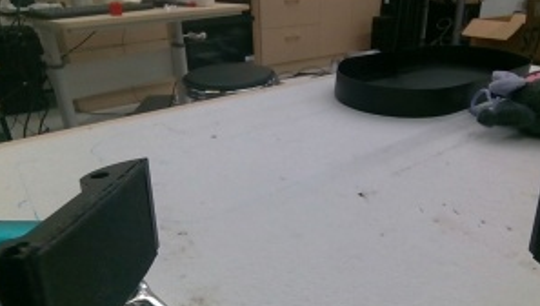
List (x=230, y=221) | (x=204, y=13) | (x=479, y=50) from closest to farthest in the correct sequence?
1. (x=230, y=221)
2. (x=479, y=50)
3. (x=204, y=13)

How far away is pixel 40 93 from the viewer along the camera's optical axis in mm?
2255

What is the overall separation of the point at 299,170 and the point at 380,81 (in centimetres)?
27.1

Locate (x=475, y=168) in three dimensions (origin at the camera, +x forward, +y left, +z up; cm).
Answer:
(28.5, -15.5, -1.2)

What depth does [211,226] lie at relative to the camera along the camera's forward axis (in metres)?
0.235

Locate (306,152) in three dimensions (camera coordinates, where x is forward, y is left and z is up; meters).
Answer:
(0.321, -0.030, 0.001)

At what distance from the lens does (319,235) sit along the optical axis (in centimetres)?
22.1

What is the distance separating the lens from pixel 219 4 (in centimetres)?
170.1

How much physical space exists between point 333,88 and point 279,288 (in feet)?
1.128

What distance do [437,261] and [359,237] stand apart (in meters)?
0.043

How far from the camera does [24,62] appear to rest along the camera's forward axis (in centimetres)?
218.9

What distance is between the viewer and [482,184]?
263mm

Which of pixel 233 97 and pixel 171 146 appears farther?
pixel 233 97

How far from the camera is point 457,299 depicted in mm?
172

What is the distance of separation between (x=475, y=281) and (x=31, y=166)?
12.49 inches

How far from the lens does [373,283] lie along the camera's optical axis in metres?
0.186

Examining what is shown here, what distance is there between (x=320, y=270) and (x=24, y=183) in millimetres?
226

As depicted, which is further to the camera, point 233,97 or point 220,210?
point 233,97

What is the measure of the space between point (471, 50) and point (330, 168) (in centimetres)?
41.2

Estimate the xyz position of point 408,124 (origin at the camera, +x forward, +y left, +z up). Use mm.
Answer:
(369, -133, 27)

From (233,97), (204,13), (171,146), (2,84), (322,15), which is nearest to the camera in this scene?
(171,146)

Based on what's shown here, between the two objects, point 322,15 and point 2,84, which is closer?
point 2,84

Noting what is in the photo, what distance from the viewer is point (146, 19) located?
4.600ft
